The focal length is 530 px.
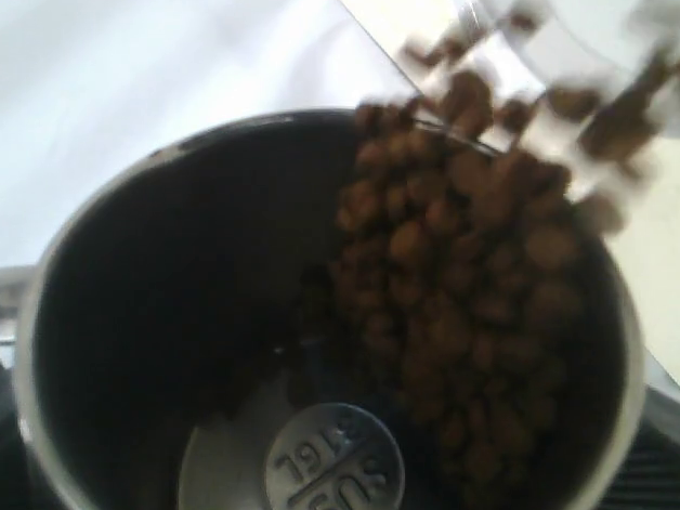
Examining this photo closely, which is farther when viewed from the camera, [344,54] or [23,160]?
[344,54]

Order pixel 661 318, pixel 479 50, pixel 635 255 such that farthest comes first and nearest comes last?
pixel 661 318
pixel 635 255
pixel 479 50

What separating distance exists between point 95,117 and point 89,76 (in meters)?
0.037

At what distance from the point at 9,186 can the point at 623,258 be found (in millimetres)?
502

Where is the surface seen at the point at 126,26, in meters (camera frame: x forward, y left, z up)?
(0.461, 0.187, 0.200)

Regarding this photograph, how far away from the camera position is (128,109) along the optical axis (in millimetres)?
454

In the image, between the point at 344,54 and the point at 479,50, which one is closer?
the point at 479,50

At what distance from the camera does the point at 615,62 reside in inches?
11.88

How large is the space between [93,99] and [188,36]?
9.9 centimetres

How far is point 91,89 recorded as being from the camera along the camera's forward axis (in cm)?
45.2

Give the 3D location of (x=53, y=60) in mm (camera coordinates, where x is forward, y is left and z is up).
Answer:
(450, 244, 166)

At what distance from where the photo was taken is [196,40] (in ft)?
1.539

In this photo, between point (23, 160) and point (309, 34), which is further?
point (309, 34)

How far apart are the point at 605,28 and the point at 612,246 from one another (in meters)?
0.203

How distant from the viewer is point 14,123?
440mm

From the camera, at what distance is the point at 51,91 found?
44.7cm

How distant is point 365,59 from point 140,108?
0.207m

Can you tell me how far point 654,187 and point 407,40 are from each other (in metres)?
0.227

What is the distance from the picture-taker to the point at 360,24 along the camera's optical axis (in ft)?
1.622

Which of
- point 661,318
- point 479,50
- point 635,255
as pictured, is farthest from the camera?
point 661,318

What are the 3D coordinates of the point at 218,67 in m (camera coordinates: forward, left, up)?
(0.469, 0.108, 0.167)

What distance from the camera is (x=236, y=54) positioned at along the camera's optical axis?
47.2 cm

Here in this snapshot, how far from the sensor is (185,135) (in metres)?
0.458
